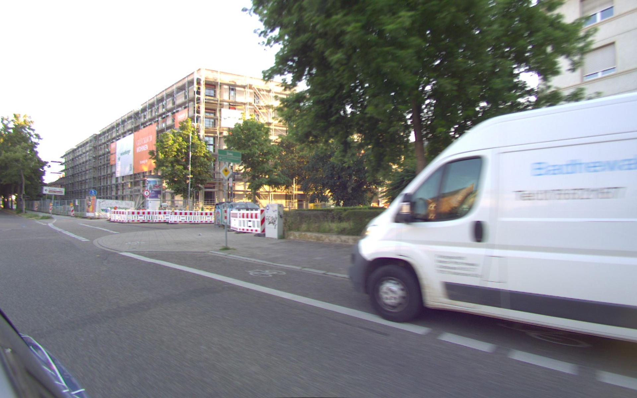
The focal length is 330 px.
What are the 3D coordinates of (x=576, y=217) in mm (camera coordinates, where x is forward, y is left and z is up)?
(2946, -2340, -168)

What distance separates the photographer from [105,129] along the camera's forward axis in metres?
63.7

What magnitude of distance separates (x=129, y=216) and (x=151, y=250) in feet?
68.5

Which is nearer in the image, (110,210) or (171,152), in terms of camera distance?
(171,152)

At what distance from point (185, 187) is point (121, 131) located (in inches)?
1397

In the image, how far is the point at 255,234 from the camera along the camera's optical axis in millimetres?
15954

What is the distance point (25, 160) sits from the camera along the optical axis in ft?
184

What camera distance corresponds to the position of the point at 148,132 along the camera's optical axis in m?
45.6

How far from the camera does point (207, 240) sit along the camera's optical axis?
44.2ft

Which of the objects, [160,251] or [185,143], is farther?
[185,143]

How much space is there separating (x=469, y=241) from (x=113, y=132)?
7163cm

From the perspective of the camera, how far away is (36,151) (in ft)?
202

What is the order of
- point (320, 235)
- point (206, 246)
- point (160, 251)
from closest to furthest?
point (160, 251), point (206, 246), point (320, 235)

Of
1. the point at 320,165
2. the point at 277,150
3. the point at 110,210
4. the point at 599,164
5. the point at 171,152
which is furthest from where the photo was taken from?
the point at 110,210

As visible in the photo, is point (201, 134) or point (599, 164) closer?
point (599, 164)

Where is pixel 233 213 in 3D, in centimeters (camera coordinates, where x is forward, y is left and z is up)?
(1736, 419, -80)

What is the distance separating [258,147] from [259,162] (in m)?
1.89

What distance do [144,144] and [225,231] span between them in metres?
34.4

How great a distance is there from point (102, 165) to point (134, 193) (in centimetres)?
1494

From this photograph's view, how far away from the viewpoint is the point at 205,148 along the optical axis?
33.1m

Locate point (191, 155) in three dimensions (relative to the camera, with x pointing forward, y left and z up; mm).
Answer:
(31206, 11509, 3899)

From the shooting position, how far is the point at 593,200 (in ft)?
9.47

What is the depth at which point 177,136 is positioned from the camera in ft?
104
